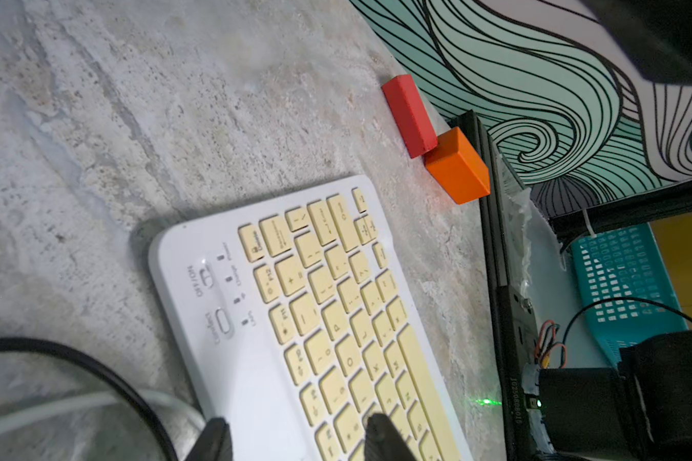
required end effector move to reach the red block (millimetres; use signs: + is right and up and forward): 87, 46, 217
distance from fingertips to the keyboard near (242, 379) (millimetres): 35
